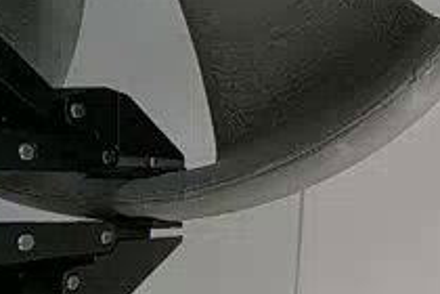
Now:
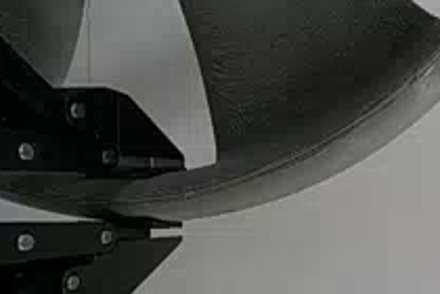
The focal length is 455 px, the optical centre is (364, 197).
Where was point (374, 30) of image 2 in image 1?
moved
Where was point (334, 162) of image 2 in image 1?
moved
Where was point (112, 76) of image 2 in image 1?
hidden
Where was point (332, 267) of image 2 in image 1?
out of view
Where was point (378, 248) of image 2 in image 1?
out of view
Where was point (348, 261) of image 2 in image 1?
out of view
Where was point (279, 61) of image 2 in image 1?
moved
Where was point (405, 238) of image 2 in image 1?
out of view
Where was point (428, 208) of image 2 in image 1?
out of view
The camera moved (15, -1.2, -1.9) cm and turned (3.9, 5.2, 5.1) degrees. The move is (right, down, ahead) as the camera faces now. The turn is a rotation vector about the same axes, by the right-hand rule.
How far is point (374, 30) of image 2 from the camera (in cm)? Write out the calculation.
Match in image 1: it moved, so can't triangulate
Depth: about 14.3 cm
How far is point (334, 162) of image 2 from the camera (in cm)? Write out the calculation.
Match in image 1: it moved, so can't triangulate
Depth: about 12.7 cm
